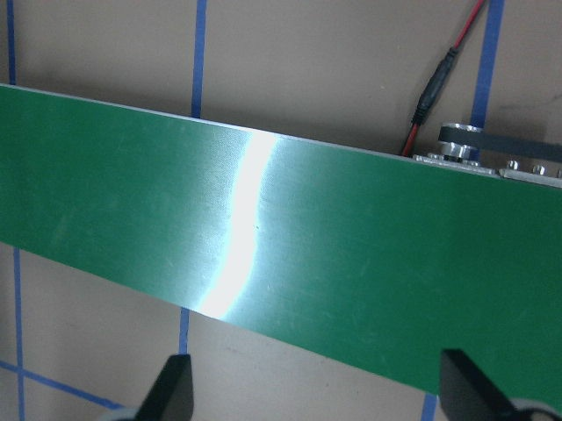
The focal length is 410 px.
Could you figure out which of pixel (515, 117) and pixel (436, 178) is farther away?
pixel (515, 117)
Give me the depth of the belt @ (333, 264). I need it in metres. Number only.
0.282
Depth estimate for pixel (31, 18), please. I need it in metres. Number only.
0.434
Would you say pixel (232, 207) or pixel (253, 371) is farther from the camera?
pixel (253, 371)
Which sits closer to the camera, pixel (464, 341) or pixel (163, 258), in this frame?
pixel (464, 341)
how far apart pixel (163, 258) and the belt @ (333, 264)
I need it in metres. Number only.
0.140
Determine the distance from pixel (464, 341) to pixel (515, 117). I need it in metres. Number only.
0.166
So how far is pixel (436, 178) from pixel (253, 371)? I need it in metres. Number only.
0.265
